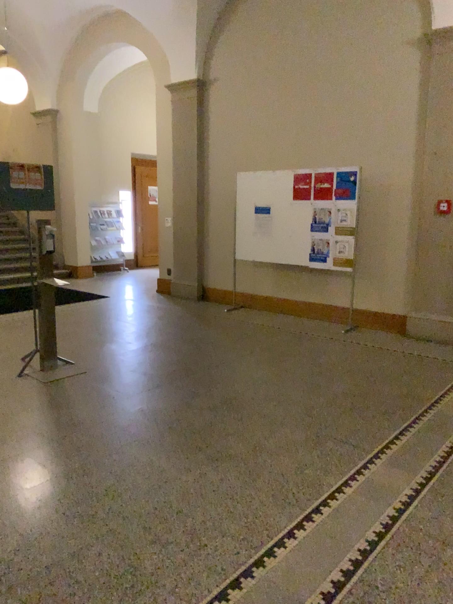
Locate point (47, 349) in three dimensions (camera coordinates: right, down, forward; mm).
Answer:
(-1511, 456, 4242)

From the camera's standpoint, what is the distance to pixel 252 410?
3.61 meters

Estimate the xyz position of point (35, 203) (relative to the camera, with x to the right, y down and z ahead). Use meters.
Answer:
(-1.68, -0.82, 4.43)

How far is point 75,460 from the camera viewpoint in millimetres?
2873

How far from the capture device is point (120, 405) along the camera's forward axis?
144 inches

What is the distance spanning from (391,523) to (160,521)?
3.54 ft

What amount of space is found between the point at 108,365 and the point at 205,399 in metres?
1.13

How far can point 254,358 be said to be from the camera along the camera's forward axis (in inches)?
188

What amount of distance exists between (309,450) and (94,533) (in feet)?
4.41

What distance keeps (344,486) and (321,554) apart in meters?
0.58

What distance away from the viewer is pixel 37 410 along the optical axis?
3551 mm

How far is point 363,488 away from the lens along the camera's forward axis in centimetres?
263

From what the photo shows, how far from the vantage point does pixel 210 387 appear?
13.4 feet

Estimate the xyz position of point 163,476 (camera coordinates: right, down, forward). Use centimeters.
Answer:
(-34, 98, 271)

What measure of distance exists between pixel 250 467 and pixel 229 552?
713 mm

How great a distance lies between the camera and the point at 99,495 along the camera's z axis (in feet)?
8.29

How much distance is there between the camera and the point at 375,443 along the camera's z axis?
10.1 feet
